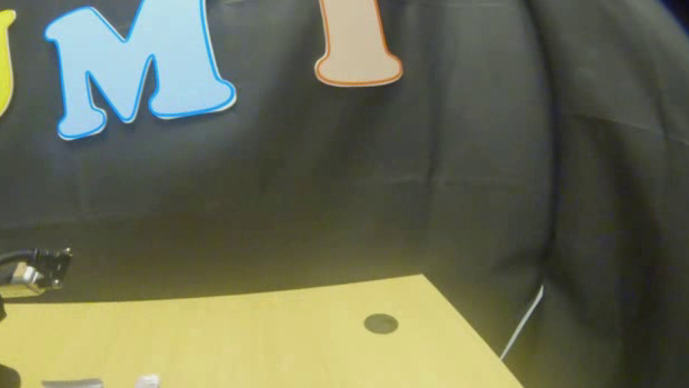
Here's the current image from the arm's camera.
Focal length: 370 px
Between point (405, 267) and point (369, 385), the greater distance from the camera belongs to point (405, 267).
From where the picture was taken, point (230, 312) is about fifty-six centimetres away.
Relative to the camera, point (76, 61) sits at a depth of fifty centimetres.
